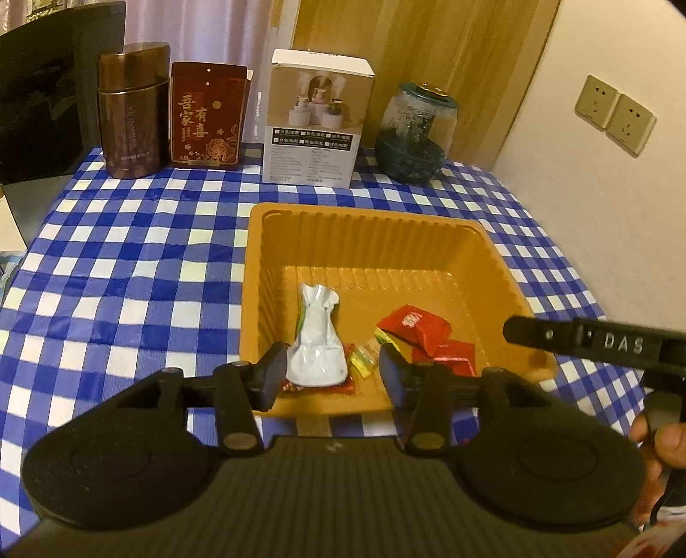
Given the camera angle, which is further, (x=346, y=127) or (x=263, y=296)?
(x=346, y=127)

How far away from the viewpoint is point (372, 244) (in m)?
0.354

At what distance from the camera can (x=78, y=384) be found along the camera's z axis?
7.69 inches

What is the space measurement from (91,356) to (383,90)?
1.896ft

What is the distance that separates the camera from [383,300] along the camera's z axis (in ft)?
1.127

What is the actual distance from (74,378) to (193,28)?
4.306 feet

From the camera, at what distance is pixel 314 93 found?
0.361 meters

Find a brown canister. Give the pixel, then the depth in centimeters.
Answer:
(130,125), 34.1 centimeters

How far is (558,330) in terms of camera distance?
0.151 m

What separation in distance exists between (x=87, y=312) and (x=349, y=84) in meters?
0.396

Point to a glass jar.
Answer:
[416,133]

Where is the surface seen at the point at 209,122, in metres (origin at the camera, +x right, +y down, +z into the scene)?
(-0.176, -0.209, 0.392)

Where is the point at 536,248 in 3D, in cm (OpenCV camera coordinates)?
(36.2, -4.1, 49.2)

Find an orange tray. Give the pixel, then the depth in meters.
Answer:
[365,216], 0.334 meters

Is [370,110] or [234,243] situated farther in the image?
[370,110]

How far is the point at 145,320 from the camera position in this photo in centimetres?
25.9

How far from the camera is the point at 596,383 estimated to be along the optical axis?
0.308 metres

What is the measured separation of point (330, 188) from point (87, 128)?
0.552 m

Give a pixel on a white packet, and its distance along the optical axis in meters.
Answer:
[317, 343], 0.253 meters

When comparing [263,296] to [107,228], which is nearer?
[263,296]

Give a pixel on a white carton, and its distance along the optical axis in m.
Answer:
(317, 125), 0.396 m

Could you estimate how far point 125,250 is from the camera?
1.007 ft

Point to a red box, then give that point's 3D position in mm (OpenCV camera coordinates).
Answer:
[206,120], at (-180, -212, 388)
